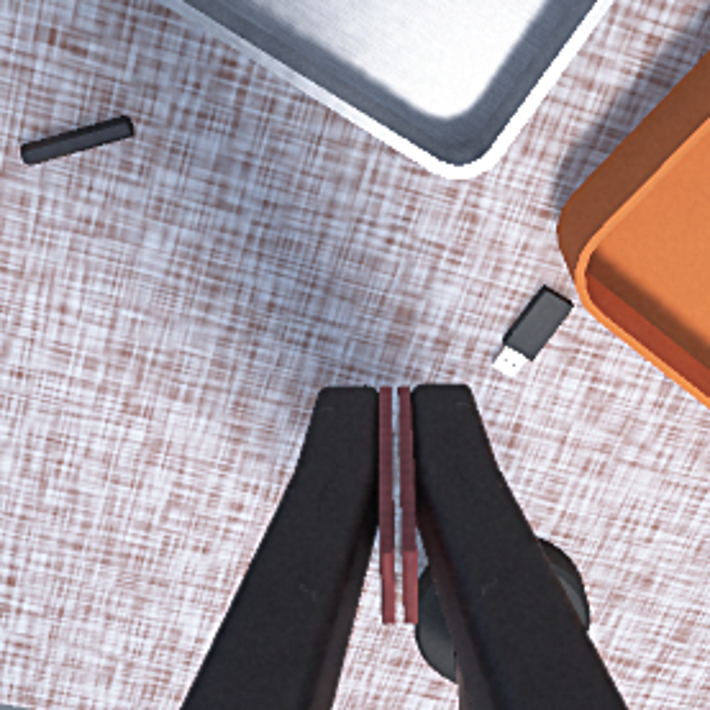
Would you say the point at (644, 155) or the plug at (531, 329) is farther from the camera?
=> The plug at (531, 329)
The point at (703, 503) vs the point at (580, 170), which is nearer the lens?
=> The point at (580, 170)
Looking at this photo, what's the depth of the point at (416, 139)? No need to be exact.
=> 43 cm
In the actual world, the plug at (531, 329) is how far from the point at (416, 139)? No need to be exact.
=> 11 cm
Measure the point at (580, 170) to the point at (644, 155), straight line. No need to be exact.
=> 4 cm
